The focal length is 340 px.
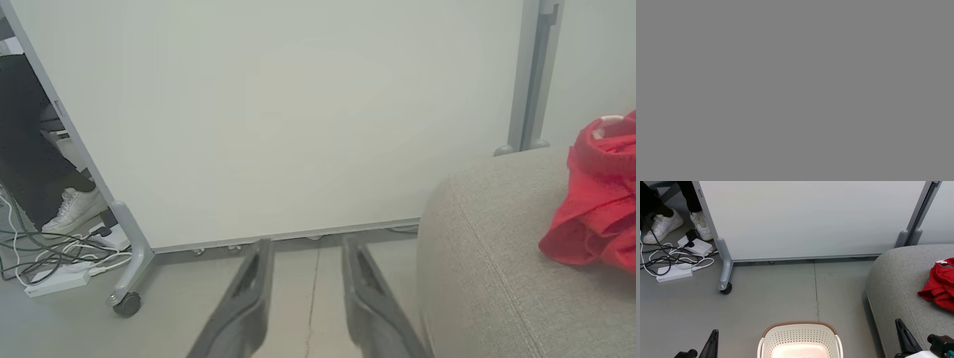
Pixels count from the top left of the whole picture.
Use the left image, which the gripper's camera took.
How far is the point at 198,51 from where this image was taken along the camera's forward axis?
706 mm

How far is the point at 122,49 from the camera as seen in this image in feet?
2.32

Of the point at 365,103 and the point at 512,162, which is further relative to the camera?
the point at 365,103

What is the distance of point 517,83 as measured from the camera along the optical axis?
28.59 inches

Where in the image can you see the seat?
[517, 321]

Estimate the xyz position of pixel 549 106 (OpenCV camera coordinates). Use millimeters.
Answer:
(489, -152, 747)

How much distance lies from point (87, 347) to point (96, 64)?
2.177ft

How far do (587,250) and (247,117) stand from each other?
0.65 metres

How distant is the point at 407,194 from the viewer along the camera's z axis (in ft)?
2.78

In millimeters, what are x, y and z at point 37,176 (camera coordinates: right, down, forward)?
(-1102, -13, 1266)

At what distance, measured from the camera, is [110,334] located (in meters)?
0.78

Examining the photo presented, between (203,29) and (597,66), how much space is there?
79.0cm

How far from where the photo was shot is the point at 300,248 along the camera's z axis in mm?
970

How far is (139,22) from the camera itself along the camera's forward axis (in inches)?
26.92

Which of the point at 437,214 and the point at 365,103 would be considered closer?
the point at 437,214

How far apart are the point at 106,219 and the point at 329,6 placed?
1.10 m

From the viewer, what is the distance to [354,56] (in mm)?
708

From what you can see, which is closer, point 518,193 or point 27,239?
point 518,193
